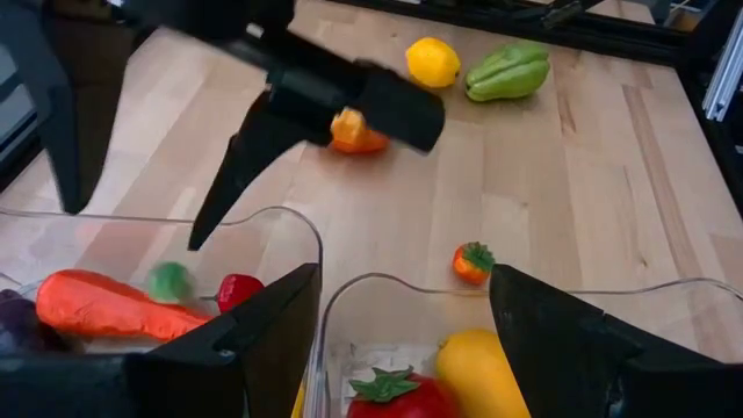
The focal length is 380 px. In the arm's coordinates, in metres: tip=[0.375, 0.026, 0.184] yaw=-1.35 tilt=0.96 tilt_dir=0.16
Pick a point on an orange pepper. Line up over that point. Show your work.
Orange pepper: pixel (473, 261)
Spot straight below the gripper: (374, 377)
Gap right in the image ≈ 0.084 m
Gap up in the image ≈ 0.098 m
Image right, in the arm's axes = (cos(yaw), sin(yaw)) = (cos(-1.35), sin(-1.35)) = (0.219, -0.976)
Image up, in the arm's axes = (-sin(yaw), cos(yaw)) = (0.976, 0.219)
Move = gap right * image right + gap up * image up = 0.084 * (0.219, -0.976) + 0.098 * (0.976, 0.219) = (0.114, -0.061) m
New position = tip + move = (0.375, 0.026) + (0.114, -0.061) = (0.489, -0.035) m
Distance to move = sqrt(0.114^2 + (-0.061)^2) = 0.129 m
Lined up to begin with (within 0.02 m)? 0.129 >= 0.02, so no
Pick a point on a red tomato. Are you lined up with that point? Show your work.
Red tomato: pixel (240, 286)
Spot straight below the gripper: (374, 377)
Gap right in the image ≈ -0.095 m
Gap up in the image ≈ 0.065 m
Image right, in the arm's axes = (cos(yaw), sin(yaw)) = (cos(-1.35), sin(-1.35)) = (0.219, -0.976)
Image up, in the arm's axes = (-sin(yaw), cos(yaw)) = (0.976, 0.219)
Move = gap right * image right + gap up * image up = -0.095 * (0.219, -0.976) + 0.065 * (0.976, 0.219) = (0.043, 0.107) m
New position = tip + move = (0.375, 0.026) + (0.043, 0.107) = (0.418, 0.133) m
Distance to move = sqrt(0.043^2 + 0.107^2) = 0.115 m
Lined up (within 0.02 m)? 0.115 >= 0.02, so no
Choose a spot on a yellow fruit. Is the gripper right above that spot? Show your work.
Yellow fruit: pixel (434, 64)
Spot straight below the gripper: (374, 377)
Gap right in the image ≈ 0.069 m
Gap up in the image ≈ 0.335 m
Image right, in the arm's axes = (cos(yaw), sin(yaw)) = (cos(-1.35), sin(-1.35)) = (0.219, -0.976)
Image up, in the arm's axes = (-sin(yaw), cos(yaw)) = (0.976, 0.219)
Move = gap right * image right + gap up * image up = 0.069 * (0.219, -0.976) + 0.335 * (0.976, 0.219) = (0.342, 0.006) m
New position = tip + move = (0.375, 0.026) + (0.342, 0.006) = (0.717, 0.032) m
Distance to move = sqrt(0.342^2 + 0.006^2) = 0.342 m
Lined up (within 0.02 m)? 0.342 >= 0.02, so no
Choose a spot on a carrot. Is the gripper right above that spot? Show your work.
Carrot: pixel (88, 305)
Spot straight below the gripper: (374, 377)
Gap right in the image ≈ -0.189 m
Gap up in the image ≈ 0.043 m
Image right, in the arm's axes = (cos(yaw), sin(yaw)) = (cos(-1.35), sin(-1.35)) = (0.219, -0.976)
Image up, in the arm's axes = (-sin(yaw), cos(yaw)) = (0.976, 0.219)
Move = gap right * image right + gap up * image up = -0.189 * (0.219, -0.976) + 0.043 * (0.976, 0.219) = (0.001, 0.194) m
New position = tip + move = (0.375, 0.026) + (0.001, 0.194) = (0.376, 0.220) m
Distance to move = sqrt(0.001^2 + 0.194^2) = 0.194 m
Lined up (within 0.02 m)? 0.194 >= 0.02, so no
